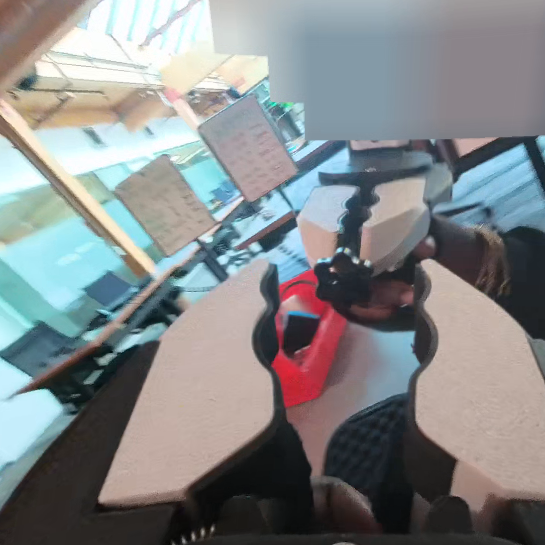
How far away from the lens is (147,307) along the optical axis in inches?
118.46

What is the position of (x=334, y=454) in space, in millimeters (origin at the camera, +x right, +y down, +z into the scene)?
(64, 180, 383)

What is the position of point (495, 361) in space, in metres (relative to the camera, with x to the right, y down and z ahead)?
(0.047, 0.019, 0.077)

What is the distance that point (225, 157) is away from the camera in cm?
156.1

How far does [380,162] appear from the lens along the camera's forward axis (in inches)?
9.53

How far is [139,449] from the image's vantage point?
72mm

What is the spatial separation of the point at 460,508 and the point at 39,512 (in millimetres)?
62

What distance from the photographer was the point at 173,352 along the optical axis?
0.09 m

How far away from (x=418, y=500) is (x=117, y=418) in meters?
0.29

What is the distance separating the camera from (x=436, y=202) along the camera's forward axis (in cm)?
18.8

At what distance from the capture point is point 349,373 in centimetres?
52.3

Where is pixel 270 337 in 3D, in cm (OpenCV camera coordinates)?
(0.0, 1.7, 10.3)

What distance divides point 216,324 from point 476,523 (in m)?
0.07

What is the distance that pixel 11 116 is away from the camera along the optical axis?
4706 millimetres

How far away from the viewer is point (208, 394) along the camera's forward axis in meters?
0.08
